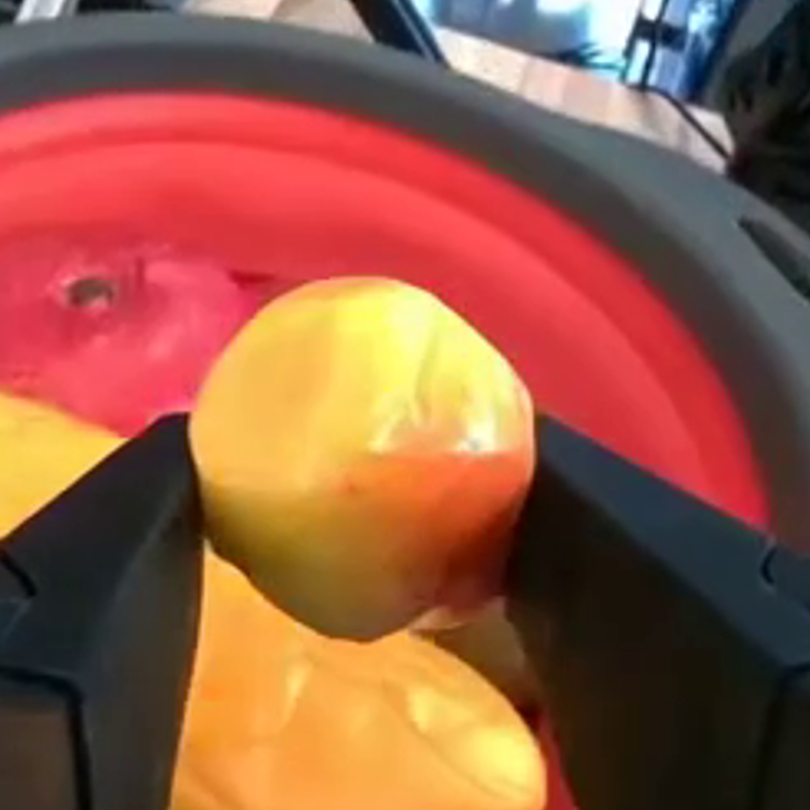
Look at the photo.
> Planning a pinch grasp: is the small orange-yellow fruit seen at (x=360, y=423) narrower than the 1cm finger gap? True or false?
false
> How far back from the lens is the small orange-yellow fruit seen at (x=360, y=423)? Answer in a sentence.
From the lens, the small orange-yellow fruit seen at (x=360, y=423) is about 9.0cm away.
